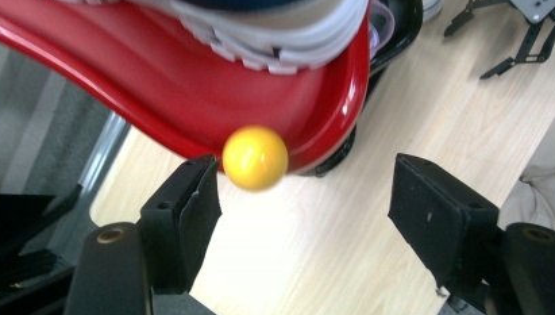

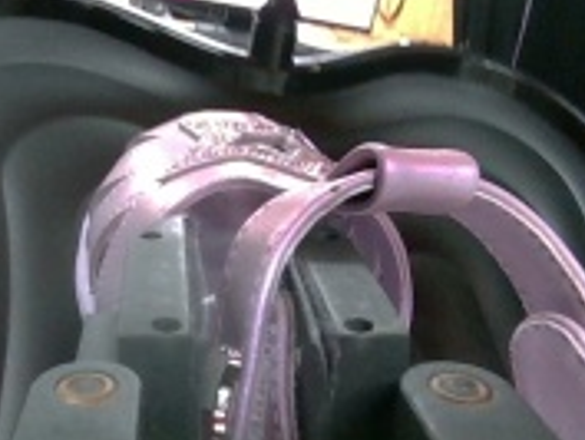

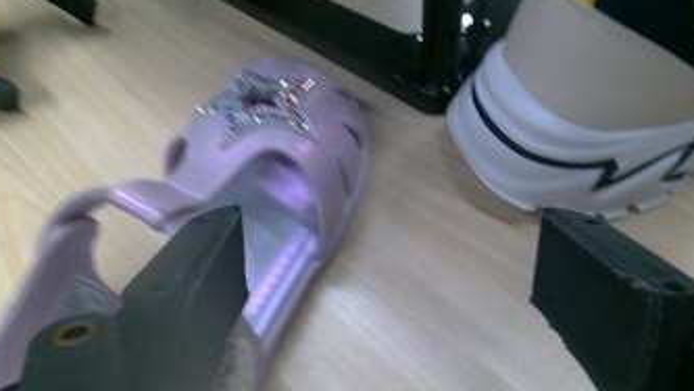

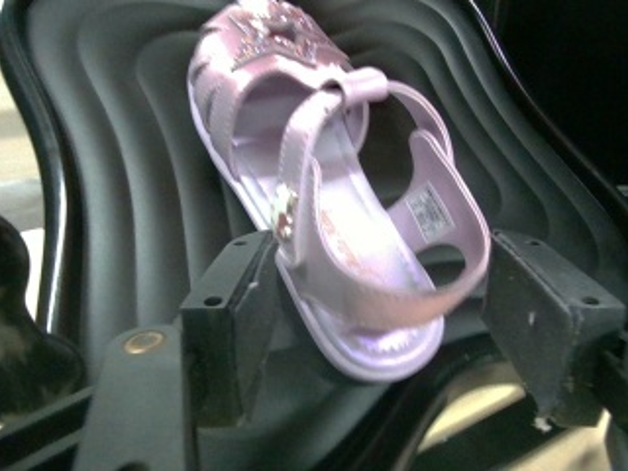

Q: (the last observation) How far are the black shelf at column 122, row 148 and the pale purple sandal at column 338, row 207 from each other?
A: About 99mm.
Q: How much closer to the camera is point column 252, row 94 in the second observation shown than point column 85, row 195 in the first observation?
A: 1070mm.
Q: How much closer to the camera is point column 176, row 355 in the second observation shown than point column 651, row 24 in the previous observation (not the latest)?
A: 41mm.
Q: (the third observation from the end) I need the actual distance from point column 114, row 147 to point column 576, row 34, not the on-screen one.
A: About 1545mm.
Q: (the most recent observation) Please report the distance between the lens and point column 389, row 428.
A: About 140mm.
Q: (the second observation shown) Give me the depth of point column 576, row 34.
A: About 1589mm.
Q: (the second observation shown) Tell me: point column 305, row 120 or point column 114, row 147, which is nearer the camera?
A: Point column 114, row 147.
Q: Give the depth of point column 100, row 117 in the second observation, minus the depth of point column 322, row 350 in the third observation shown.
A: 73mm.
